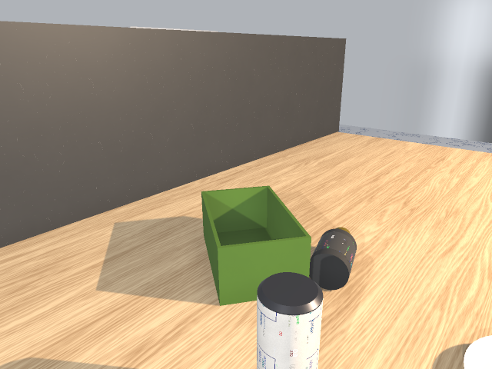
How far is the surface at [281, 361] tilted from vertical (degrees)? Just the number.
0
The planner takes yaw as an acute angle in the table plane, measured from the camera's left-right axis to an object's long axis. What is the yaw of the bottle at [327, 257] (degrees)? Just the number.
67
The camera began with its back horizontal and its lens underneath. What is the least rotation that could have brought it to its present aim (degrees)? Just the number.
70
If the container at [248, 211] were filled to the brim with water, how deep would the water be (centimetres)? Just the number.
8.1
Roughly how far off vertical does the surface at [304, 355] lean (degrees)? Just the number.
0
